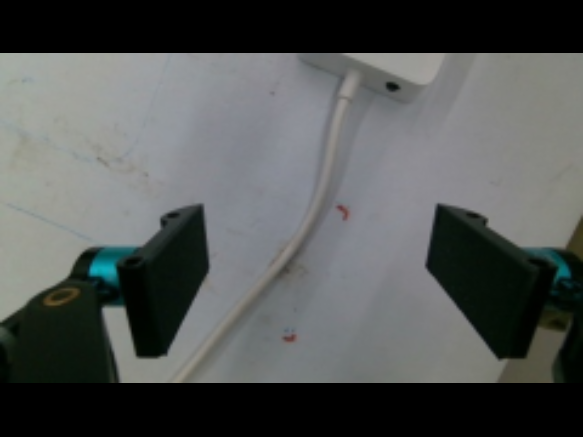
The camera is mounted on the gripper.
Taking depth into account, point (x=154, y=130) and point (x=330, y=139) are 12.3 centimetres apart.
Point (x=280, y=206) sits 20.8 centimetres from the camera.
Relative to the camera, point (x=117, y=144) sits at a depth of 21.1 centimetres.
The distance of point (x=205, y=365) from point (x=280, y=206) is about 13.0 centimetres.
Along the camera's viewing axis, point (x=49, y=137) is 21.3 centimetres out.
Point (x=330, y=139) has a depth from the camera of 19.6 centimetres.
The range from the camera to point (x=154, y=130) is 20.9 centimetres.
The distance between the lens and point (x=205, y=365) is 21.9 centimetres.
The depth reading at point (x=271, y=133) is 20.5 centimetres.
